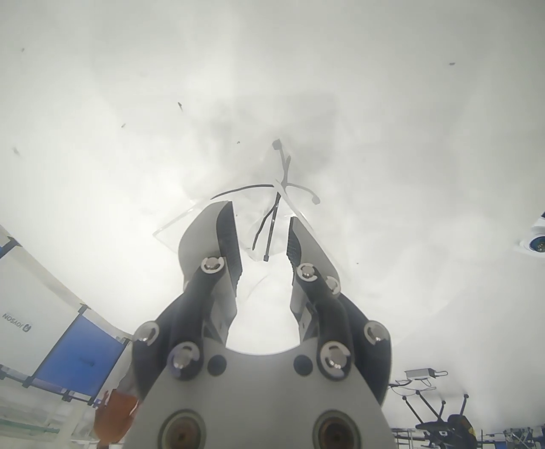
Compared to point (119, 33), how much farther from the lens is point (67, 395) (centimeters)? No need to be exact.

274 cm.

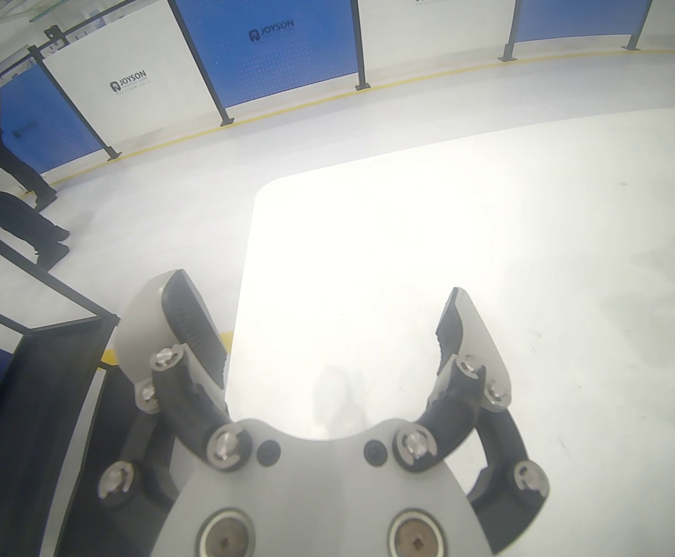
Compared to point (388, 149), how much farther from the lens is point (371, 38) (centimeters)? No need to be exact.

47 cm.

